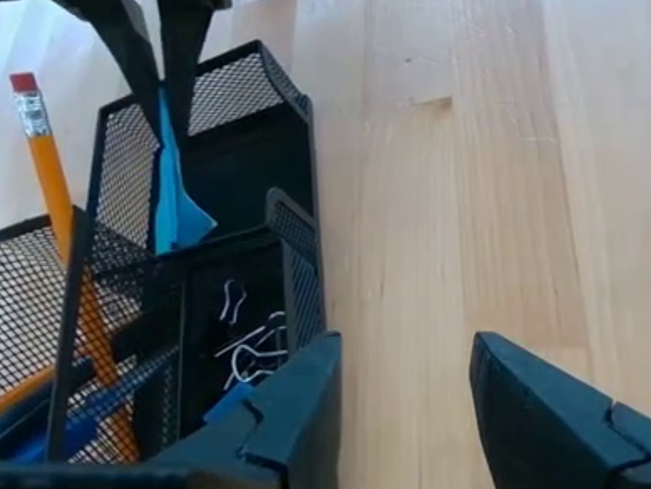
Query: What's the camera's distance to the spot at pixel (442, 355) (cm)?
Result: 22.4 centimeters
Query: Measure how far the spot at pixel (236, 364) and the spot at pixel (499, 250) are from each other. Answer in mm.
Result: 123 millimeters
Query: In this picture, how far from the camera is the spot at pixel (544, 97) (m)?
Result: 0.255 meters
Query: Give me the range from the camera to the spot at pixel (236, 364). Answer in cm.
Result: 22.8 centimeters
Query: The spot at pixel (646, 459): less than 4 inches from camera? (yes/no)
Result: Yes
